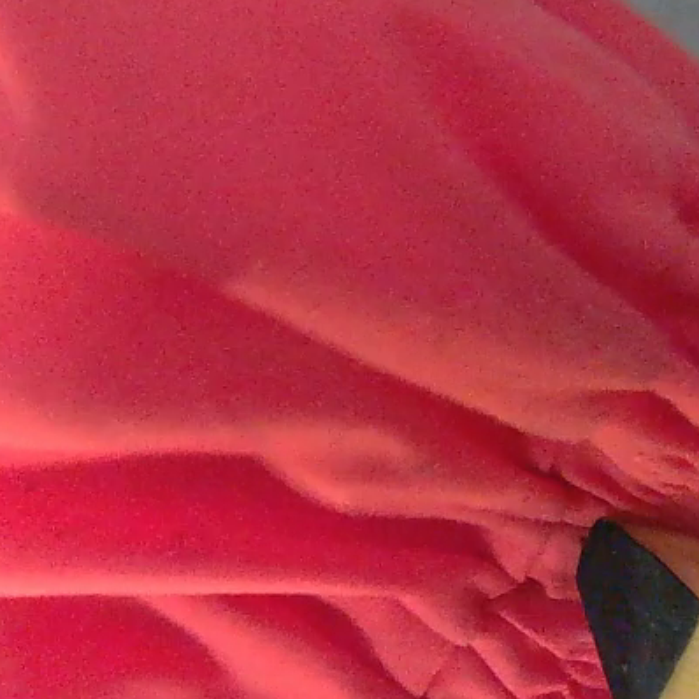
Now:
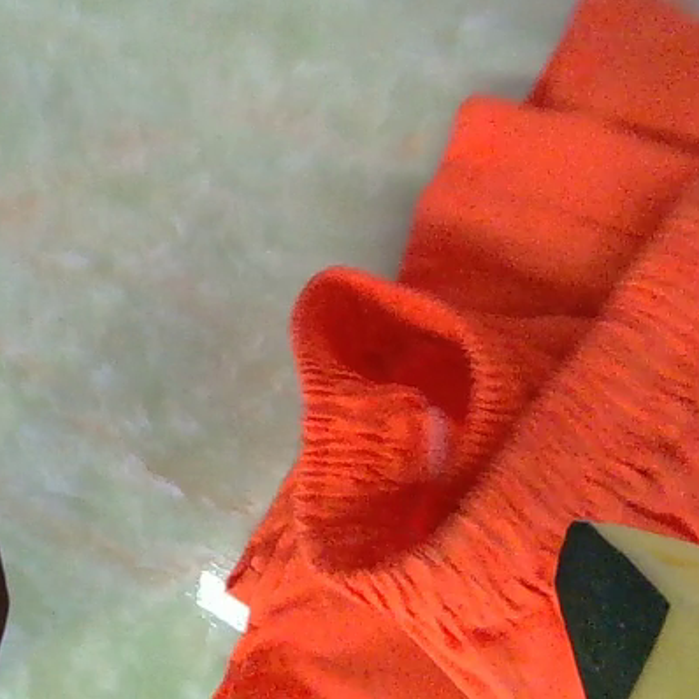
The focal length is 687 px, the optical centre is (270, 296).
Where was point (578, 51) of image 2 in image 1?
out of view
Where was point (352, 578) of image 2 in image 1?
out of view
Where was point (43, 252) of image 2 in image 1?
out of view
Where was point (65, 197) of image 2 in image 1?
out of view
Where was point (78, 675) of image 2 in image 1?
out of view
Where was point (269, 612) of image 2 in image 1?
out of view
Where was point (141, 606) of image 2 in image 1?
out of view
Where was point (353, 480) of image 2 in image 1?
out of view
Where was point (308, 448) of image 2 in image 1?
out of view
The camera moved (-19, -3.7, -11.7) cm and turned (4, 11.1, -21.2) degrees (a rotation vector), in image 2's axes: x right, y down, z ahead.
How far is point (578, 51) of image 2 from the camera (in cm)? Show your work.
Same point in image 1: out of view, so can't triangulate
Depth by eye ≈ 25.8 cm
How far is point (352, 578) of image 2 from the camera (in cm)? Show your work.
Same point in image 1: out of view, so can't triangulate
Depth by eye ≈ 18.6 cm
